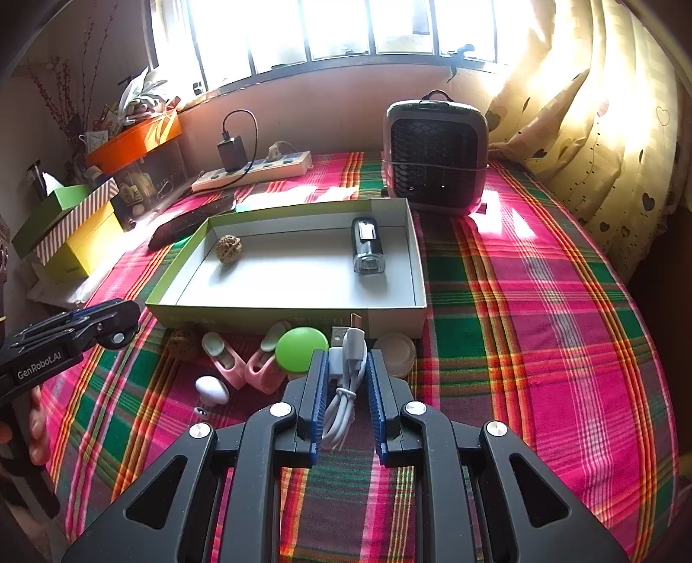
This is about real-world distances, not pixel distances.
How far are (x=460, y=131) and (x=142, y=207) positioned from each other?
668 millimetres

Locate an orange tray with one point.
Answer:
[134,139]

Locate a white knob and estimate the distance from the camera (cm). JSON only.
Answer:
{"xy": [211, 389], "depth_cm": 15.0}

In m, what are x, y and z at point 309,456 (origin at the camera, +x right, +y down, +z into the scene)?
(-0.010, 0.047, 0.065)

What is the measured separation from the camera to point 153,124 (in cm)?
39.5

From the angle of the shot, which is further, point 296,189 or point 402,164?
point 296,189

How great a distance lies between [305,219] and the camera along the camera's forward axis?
283mm

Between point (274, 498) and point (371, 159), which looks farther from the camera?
point (371, 159)

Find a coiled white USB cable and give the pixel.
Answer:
[344, 389]

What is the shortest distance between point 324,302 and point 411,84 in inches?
19.84

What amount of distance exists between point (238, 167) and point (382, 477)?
0.531m

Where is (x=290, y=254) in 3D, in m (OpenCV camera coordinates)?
(-0.054, -0.037, 0.268)

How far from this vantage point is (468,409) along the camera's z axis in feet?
0.466

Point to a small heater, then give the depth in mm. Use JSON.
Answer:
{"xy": [434, 154], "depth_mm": 239}

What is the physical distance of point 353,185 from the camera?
1.238ft

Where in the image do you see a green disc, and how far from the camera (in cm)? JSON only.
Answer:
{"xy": [302, 349], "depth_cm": 15.6}

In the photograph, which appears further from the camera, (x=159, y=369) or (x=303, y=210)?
(x=303, y=210)

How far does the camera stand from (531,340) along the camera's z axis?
0.165 meters

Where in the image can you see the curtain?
(605, 130)

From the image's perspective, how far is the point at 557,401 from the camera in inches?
5.03

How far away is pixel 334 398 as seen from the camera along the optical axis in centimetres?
10.5

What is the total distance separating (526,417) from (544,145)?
512 millimetres

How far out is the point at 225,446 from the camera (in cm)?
6.4
